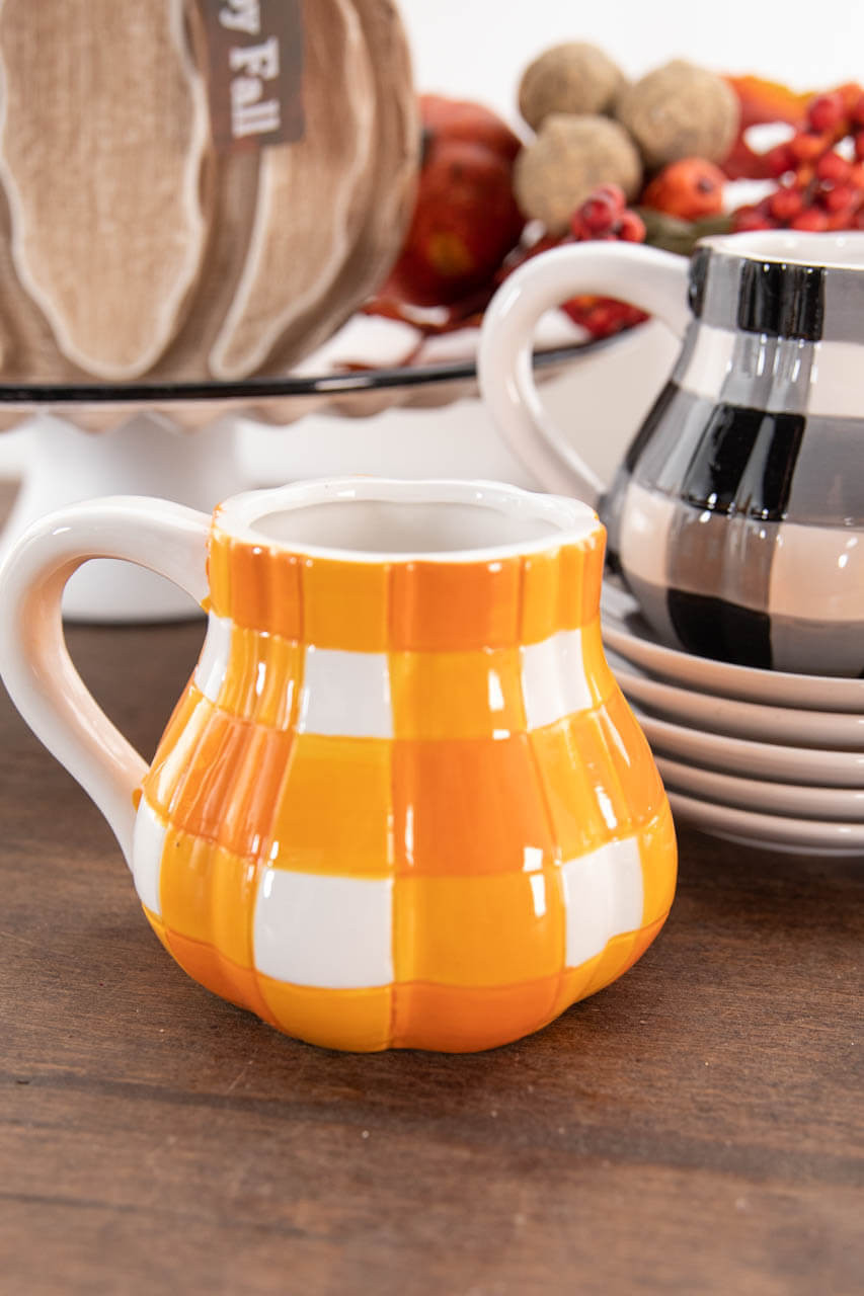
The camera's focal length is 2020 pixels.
I need the width of the white mug handle at x=517, y=336. Report lengths in centimeters. -> 5.0 centimetres
Could you tell me how far apart the mug rim at x=411, y=491 and the beige fuzzy ball at x=573, y=166 really are in centimeters? -> 21.2 centimetres
How far into the scene is the mug rim at x=411, y=491, counting from the camera in centimeters? -> 42.0 centimetres
Which would need a longer box to fit in, the mug opening at x=405, y=519 or the beige fuzzy ball at x=573, y=166? -> The mug opening
the depth at the white mug handle at x=517, y=336 in centimeters? -> 51.9 centimetres
I need to know which is nearer the camera, the mug opening at x=405, y=519 or the beige fuzzy ball at x=573, y=166. -> The mug opening
